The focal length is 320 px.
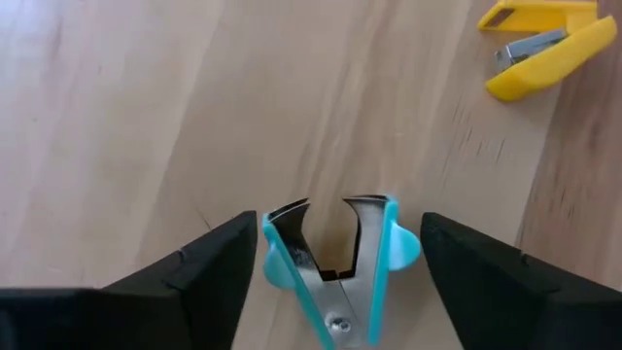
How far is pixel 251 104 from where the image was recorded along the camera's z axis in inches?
4.66

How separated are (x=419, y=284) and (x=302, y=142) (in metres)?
0.070

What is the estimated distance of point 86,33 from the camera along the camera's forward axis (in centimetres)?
11.7

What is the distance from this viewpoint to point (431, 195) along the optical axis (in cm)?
12.0

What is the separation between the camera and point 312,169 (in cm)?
11.9

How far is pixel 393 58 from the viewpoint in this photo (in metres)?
0.121

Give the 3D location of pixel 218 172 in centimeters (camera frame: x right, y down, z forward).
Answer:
(-3.5, -0.2, 11.7)

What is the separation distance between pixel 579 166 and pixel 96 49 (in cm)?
19.1

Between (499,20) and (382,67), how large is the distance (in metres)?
0.045

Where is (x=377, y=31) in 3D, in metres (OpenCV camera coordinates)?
(0.025, -0.056, 0.121)

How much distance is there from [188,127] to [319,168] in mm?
51

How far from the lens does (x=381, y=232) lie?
3.85 inches

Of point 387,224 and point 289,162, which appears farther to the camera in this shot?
point 289,162

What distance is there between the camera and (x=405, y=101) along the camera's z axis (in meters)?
0.121

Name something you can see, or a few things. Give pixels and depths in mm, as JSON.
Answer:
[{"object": "yellow stapler", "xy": [544, 44], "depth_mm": 109}, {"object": "teal staple remover", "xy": [362, 294], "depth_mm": 104}]

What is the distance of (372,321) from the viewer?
0.346 feet

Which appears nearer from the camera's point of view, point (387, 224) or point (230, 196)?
point (387, 224)
